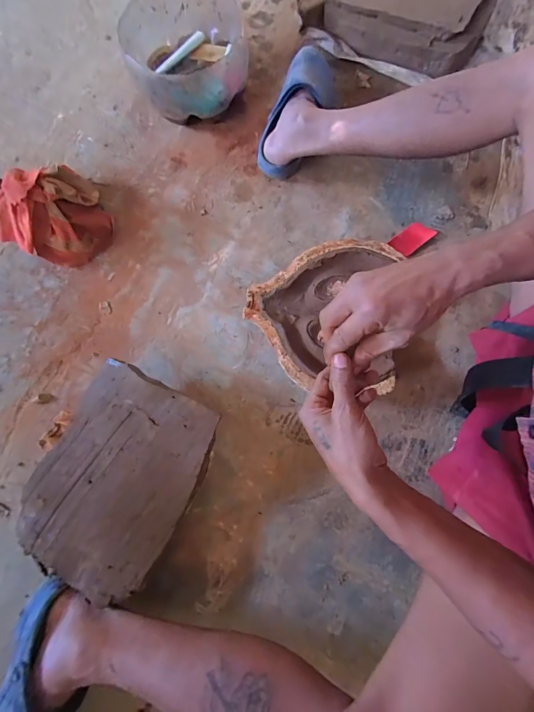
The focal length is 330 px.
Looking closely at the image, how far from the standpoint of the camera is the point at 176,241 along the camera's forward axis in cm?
65.0

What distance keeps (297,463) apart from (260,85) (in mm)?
801

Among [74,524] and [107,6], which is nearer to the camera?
[74,524]

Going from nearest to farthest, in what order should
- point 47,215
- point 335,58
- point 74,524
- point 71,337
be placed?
point 74,524
point 47,215
point 71,337
point 335,58

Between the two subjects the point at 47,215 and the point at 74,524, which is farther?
the point at 47,215

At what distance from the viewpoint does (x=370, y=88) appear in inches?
26.89

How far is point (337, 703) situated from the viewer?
0.367 metres

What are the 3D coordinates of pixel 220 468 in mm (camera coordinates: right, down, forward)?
(-77, 187, 561)

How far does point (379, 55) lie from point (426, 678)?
1021 millimetres

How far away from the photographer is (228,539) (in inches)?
21.37

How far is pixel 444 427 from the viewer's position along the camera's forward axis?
1.840 ft

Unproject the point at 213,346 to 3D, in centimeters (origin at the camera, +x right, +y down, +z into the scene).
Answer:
(-9.8, -1.8, 61.1)

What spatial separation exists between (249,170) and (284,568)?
73.2 centimetres

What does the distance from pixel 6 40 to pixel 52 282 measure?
63.0 cm

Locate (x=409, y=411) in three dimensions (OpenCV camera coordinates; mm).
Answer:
(246, 94, 567)

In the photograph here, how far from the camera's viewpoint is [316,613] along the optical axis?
517 millimetres

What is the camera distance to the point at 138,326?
628 mm

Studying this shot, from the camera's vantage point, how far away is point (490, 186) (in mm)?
627

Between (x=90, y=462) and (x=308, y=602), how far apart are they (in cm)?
39.8

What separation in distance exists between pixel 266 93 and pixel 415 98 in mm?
397

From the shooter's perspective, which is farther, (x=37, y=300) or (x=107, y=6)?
(x=107, y=6)

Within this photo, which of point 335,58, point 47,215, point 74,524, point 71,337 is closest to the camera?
point 74,524

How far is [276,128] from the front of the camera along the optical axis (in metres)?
0.597
